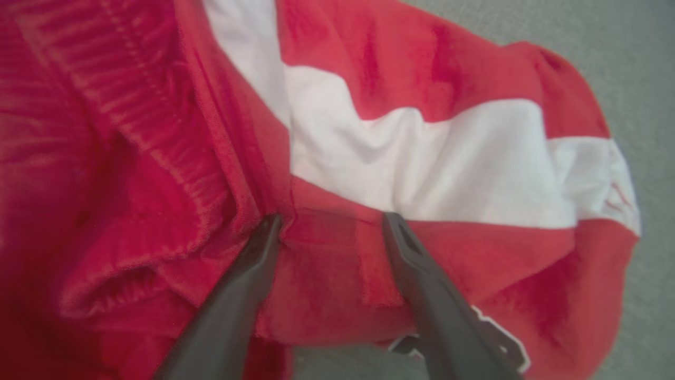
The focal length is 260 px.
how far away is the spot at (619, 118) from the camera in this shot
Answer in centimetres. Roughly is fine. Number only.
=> 10
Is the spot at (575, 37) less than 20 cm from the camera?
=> Yes.
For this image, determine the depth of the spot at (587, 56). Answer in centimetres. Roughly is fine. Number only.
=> 10
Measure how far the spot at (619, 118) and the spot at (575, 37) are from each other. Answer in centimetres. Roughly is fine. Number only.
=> 4
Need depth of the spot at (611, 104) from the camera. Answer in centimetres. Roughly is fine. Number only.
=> 10
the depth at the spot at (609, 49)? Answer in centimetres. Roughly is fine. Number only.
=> 11
